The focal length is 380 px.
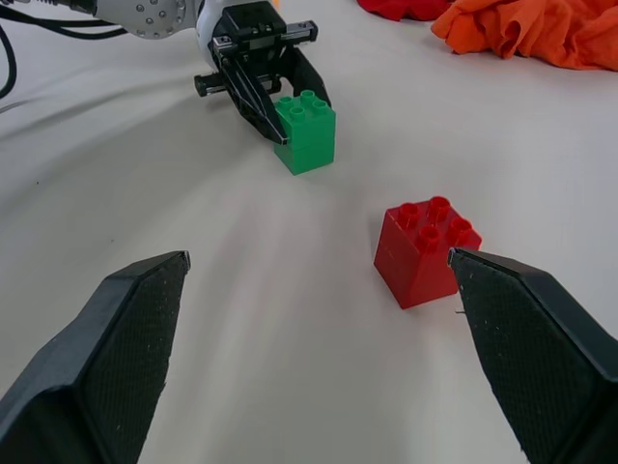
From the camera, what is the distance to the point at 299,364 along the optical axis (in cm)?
16.3

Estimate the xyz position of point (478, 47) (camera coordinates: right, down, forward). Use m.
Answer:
(0.198, -0.208, 0.426)

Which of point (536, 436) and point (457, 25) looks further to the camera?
point (457, 25)

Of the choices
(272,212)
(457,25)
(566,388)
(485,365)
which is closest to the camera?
(566,388)

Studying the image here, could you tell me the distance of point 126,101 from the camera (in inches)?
13.30

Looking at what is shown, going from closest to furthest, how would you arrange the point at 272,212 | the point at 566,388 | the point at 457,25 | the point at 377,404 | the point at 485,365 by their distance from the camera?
1. the point at 566,388
2. the point at 485,365
3. the point at 377,404
4. the point at 272,212
5. the point at 457,25

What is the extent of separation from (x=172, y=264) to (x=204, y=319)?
0.095 meters

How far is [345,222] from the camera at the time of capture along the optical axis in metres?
0.227

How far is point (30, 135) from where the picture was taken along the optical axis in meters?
0.296

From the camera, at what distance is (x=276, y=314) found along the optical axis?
181 mm

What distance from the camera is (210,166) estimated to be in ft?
0.895

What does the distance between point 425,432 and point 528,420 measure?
8.2 centimetres

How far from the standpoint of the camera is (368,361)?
163mm

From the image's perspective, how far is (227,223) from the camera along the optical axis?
8.97 inches

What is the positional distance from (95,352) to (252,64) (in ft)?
0.842

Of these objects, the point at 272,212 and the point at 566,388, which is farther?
the point at 272,212

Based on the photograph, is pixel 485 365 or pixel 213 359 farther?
pixel 213 359

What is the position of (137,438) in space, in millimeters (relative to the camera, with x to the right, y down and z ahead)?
(-30, 37, 68)

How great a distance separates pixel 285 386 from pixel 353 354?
0.032m

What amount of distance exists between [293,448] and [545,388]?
0.102 metres

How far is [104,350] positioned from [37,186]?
0.247 meters

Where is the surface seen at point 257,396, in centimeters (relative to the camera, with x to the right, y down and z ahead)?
(-1.9, 6.7, 15.4)

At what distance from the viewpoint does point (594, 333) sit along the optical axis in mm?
61
